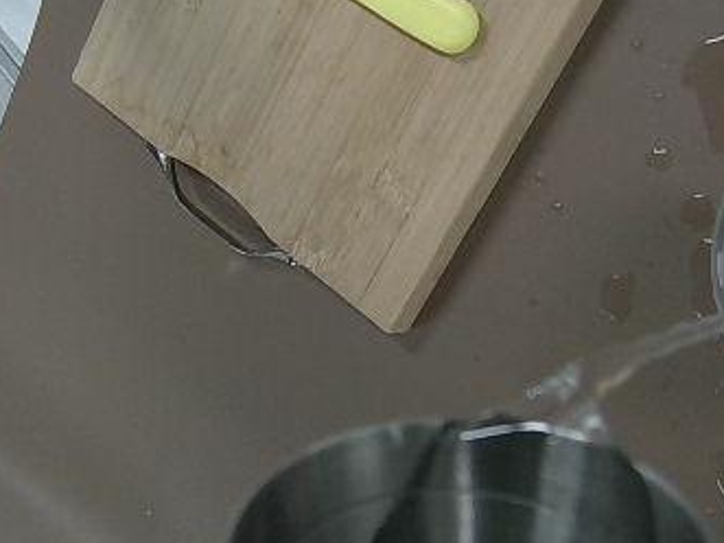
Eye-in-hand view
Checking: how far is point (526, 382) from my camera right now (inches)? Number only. 16.5
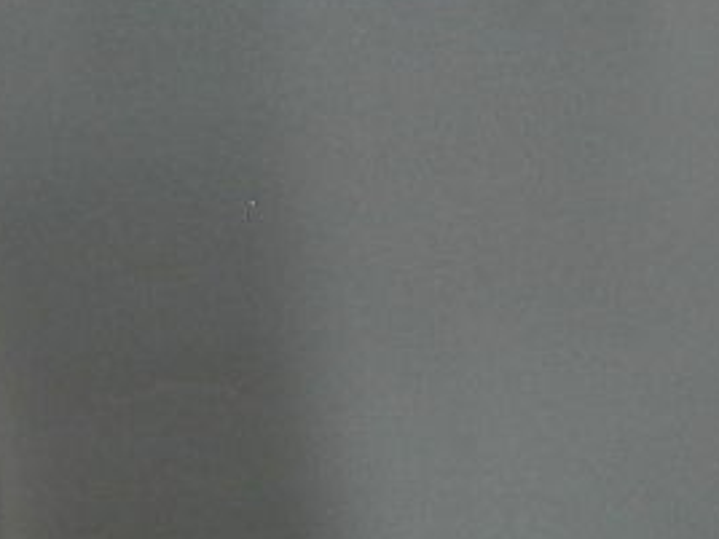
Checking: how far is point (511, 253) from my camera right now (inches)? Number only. 15.2
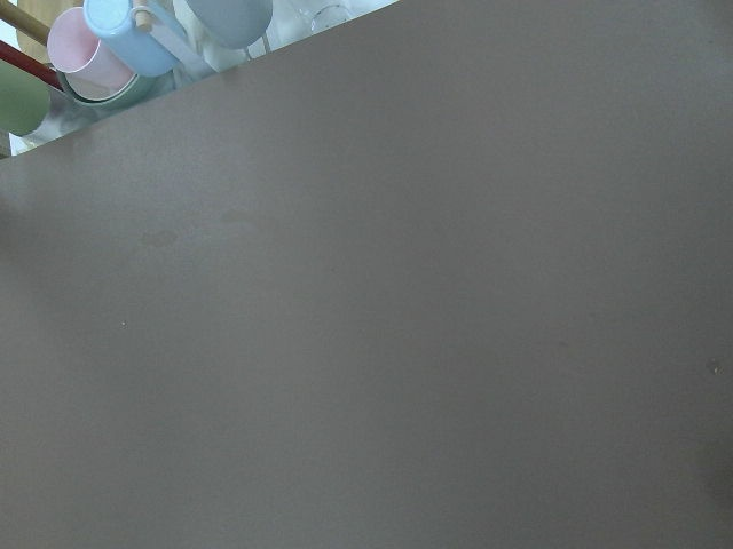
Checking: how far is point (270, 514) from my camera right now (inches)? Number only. 18.7
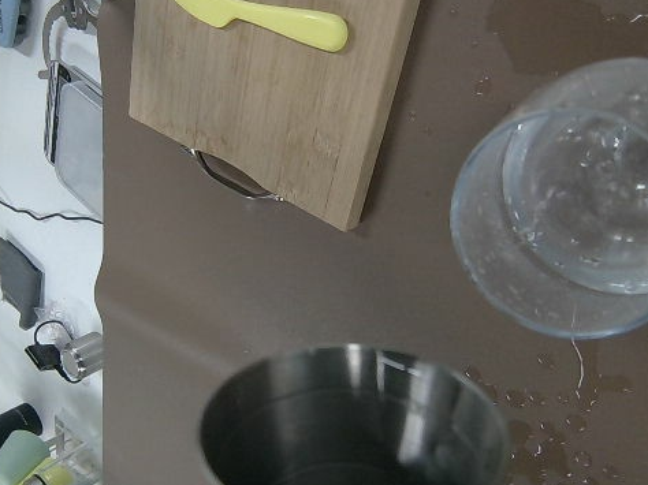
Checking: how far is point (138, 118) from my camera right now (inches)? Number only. 21.3
